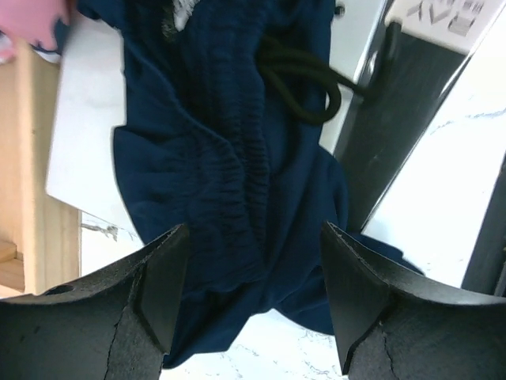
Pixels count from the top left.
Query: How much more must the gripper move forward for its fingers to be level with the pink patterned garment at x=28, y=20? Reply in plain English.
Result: 150 mm forward.
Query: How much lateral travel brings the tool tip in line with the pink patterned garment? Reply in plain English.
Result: 159 mm to the left.
